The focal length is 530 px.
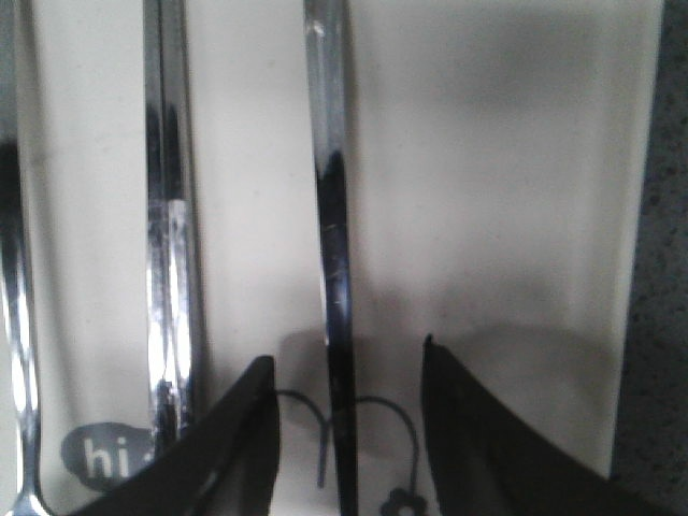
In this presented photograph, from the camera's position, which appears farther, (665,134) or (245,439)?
(665,134)

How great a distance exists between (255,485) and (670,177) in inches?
4.44

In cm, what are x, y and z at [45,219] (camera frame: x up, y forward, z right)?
(0.6, 13.3, -7.4)

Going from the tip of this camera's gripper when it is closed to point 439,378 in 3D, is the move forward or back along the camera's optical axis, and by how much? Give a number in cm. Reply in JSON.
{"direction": "back", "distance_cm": 1.9}

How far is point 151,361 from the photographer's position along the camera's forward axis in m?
0.131

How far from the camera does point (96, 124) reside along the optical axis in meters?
0.131

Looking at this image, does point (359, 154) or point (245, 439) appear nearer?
point (245, 439)

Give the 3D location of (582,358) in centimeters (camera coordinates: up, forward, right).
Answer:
(-2.7, 12.6, 5.7)

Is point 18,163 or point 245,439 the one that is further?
point 18,163

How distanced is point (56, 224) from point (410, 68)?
3.74 inches

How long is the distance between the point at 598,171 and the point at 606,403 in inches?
2.16

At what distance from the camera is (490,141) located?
0.412ft

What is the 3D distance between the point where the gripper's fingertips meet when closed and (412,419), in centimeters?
2.3

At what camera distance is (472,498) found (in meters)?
0.078

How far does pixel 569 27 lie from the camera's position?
0.122 metres

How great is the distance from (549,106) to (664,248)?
43mm

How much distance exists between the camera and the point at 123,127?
131mm

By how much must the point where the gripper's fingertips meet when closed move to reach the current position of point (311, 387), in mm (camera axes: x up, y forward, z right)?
(-3, 14, -10)

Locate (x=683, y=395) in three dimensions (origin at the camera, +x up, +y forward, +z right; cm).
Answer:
(-3.6, 12.7, 8.1)

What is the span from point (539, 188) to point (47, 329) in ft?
0.412

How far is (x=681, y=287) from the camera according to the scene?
0.413 ft

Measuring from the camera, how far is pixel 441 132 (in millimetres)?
126

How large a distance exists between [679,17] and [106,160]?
0.140 meters

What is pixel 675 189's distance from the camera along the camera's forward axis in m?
0.125

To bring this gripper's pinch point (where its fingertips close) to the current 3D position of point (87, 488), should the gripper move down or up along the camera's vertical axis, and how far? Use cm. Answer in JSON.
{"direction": "down", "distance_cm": 3.0}
